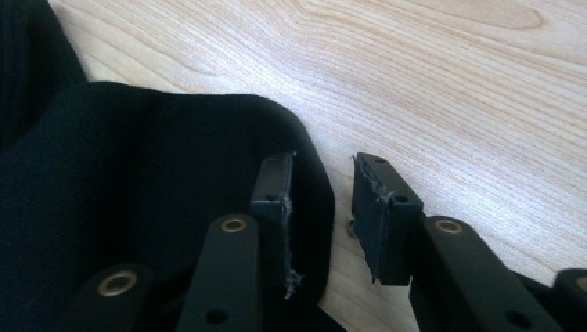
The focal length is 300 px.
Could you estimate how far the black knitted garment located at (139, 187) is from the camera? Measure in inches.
3.8
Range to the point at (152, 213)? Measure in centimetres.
9.4
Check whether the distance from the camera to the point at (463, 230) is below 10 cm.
yes
